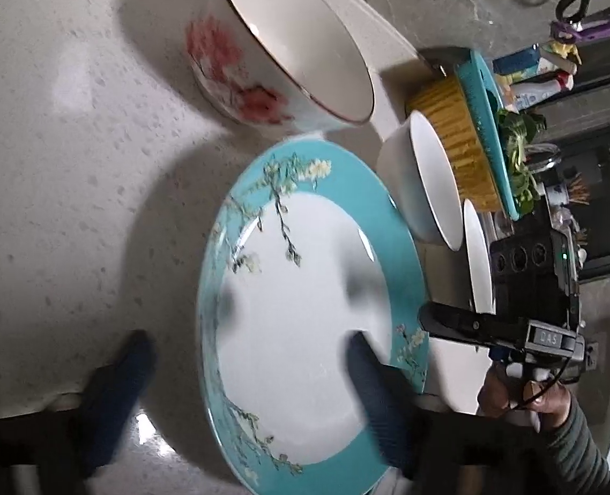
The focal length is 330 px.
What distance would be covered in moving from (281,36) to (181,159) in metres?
0.144

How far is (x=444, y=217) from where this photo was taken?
31.8cm

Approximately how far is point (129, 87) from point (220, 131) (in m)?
0.054

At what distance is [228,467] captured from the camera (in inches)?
4.83

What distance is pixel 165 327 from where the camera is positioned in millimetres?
121

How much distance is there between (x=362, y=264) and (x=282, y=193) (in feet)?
0.281

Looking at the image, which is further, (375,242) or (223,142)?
(375,242)

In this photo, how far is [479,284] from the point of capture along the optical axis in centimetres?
42.0

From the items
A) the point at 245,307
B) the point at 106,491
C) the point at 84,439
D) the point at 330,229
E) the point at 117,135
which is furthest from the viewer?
the point at 330,229

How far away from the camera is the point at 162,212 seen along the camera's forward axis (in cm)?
13.0

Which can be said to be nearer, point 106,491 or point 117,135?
point 106,491

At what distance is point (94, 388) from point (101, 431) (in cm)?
1.3

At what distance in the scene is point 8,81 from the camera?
0.262 ft

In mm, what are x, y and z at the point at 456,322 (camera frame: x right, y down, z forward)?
(108, 51, 211)

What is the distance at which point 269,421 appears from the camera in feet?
0.474

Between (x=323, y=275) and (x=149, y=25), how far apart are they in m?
0.177

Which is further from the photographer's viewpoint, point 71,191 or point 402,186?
point 402,186

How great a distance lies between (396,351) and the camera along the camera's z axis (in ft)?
0.821

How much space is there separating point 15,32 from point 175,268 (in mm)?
137

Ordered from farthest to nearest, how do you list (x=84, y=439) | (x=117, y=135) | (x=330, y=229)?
1. (x=330, y=229)
2. (x=117, y=135)
3. (x=84, y=439)

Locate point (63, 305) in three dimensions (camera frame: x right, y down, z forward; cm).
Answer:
(-8.3, 2.0, 9.1)

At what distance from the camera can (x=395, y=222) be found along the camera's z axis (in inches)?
9.68

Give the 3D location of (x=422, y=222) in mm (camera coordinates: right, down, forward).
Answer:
(91, -19, 244)
